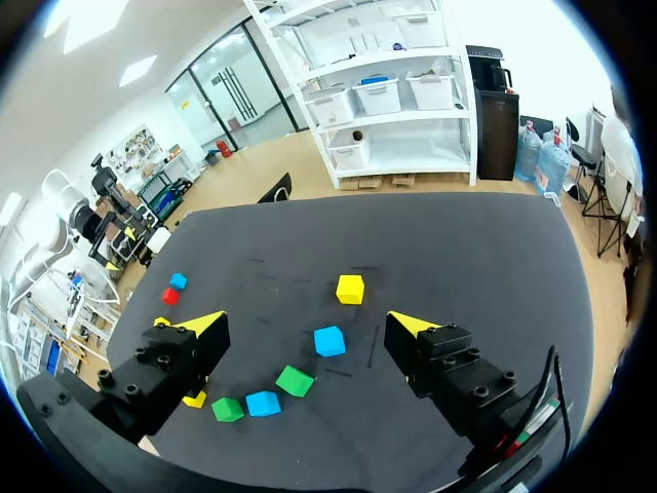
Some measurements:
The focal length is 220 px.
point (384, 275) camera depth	30 cm
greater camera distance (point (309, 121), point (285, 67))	point (309, 121)
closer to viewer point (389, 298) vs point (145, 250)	point (389, 298)
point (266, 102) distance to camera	322 cm
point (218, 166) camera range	406 cm
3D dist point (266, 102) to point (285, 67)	256 cm
